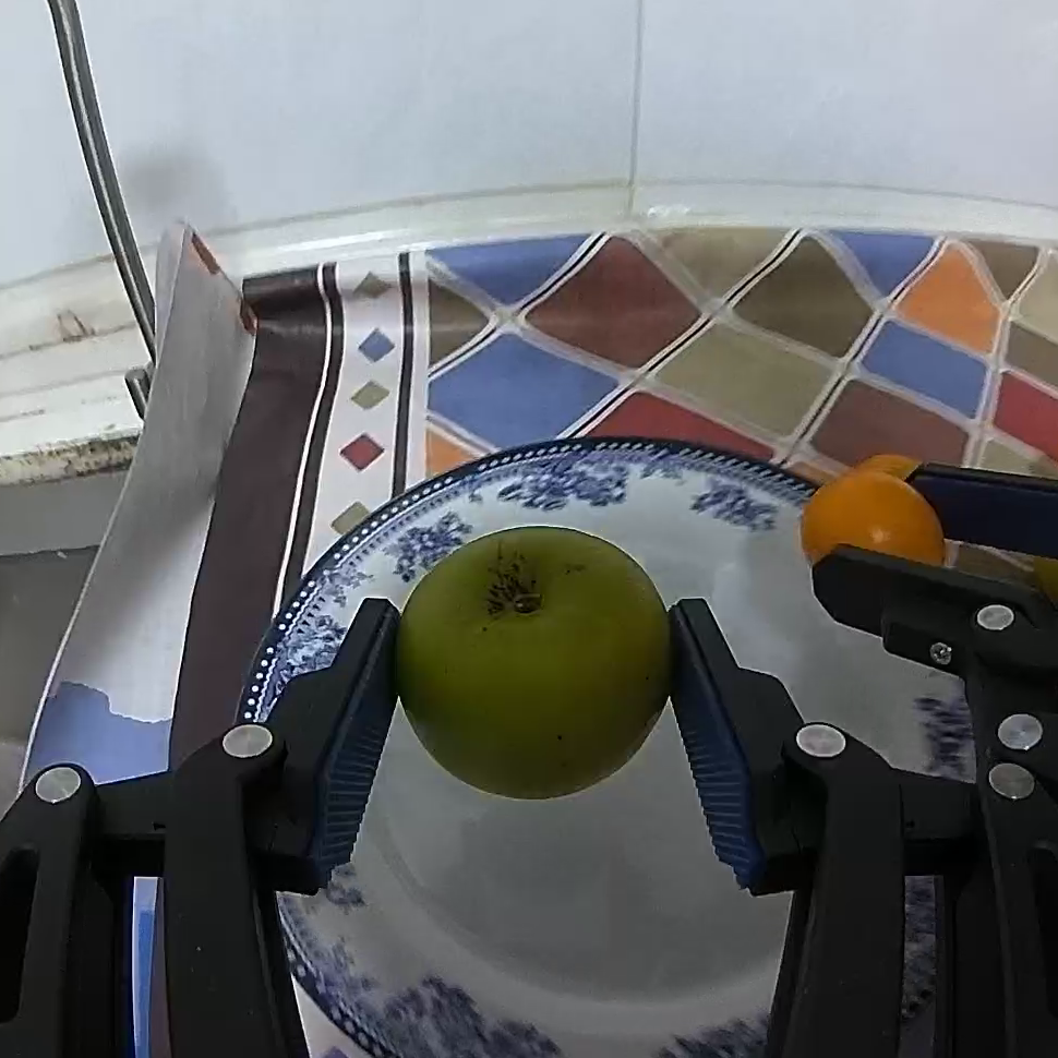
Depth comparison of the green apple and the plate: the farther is the plate.
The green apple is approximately 0.045 m in width.
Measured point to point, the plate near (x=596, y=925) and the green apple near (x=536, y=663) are 0.092 m apart.
